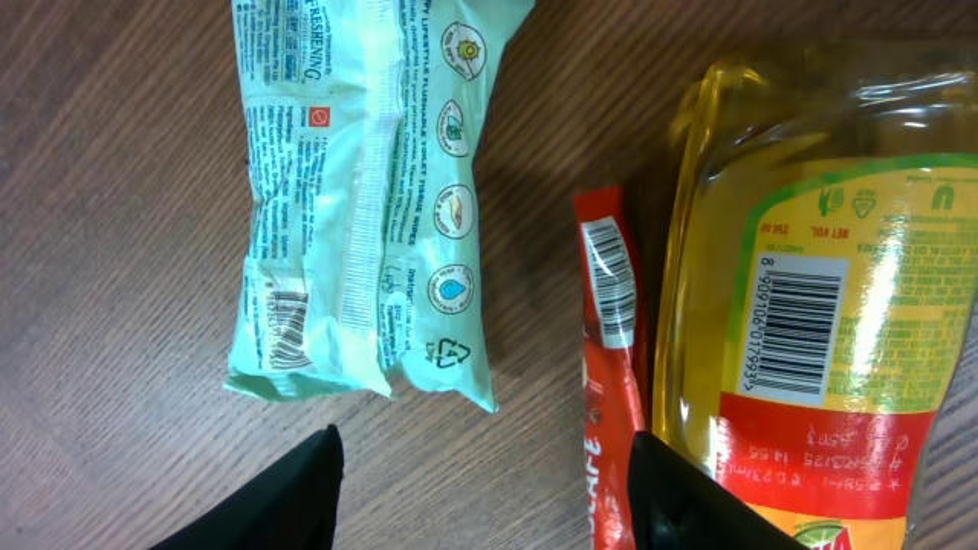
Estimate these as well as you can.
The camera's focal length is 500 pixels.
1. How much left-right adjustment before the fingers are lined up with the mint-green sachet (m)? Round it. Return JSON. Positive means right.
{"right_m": -0.03}
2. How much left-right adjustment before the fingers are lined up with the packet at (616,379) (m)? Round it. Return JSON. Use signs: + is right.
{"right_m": 0.04}
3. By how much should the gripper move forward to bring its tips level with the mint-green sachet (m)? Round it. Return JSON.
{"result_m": 0.06}
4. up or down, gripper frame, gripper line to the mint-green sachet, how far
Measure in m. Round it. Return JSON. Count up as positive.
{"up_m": 0.07}
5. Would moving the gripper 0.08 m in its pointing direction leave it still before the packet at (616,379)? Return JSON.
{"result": false}
